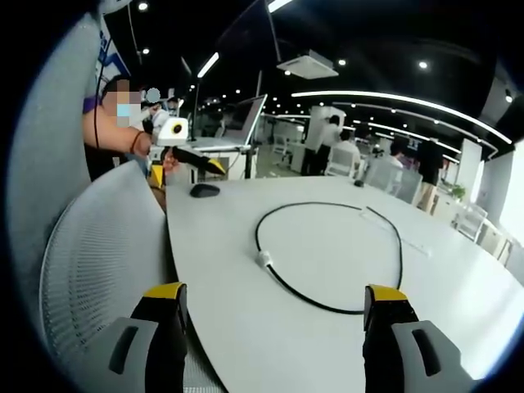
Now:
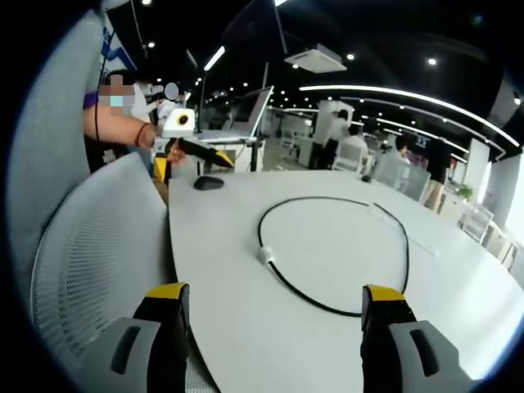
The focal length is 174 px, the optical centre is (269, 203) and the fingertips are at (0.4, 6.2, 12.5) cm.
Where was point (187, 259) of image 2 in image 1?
[187, 264]
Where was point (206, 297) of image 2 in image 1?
[208, 300]
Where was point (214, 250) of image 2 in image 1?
[214, 255]
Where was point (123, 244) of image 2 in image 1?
[126, 249]
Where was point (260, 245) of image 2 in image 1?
[258, 249]
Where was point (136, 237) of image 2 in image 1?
[137, 243]
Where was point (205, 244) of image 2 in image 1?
[205, 249]
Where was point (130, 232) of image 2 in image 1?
[132, 238]
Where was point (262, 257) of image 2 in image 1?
[261, 261]
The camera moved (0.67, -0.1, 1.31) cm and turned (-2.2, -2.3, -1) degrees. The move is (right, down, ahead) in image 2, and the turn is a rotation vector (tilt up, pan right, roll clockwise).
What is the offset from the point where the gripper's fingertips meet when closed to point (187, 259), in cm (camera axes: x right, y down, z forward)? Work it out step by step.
Match in image 1: (187, 264)
Lens distortion: too large to triangulate
Depth ≈ 25.5 cm
Right of the camera ≈ -13.7 cm
Down from the camera ≈ 9.3 cm
Offset = (right, down, depth) - fingertips = (-13.7, 9.3, 25.5) - (0.4, 6.2, 12.5) = (-14.1, 3.1, 13.0) cm
Between the fingers? no
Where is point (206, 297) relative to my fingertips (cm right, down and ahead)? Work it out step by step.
Match in image 1: (208, 300)
Lens distortion: too large to triangulate
Depth ≈ 20.0 cm
Right of the camera ≈ -8.5 cm
Down from the camera ≈ 12.7 cm
Offset = (right, down, depth) - fingertips = (-8.5, 12.7, 20.0) - (0.4, 6.2, 12.5) = (-8.9, 6.5, 7.5) cm
Between the fingers? no
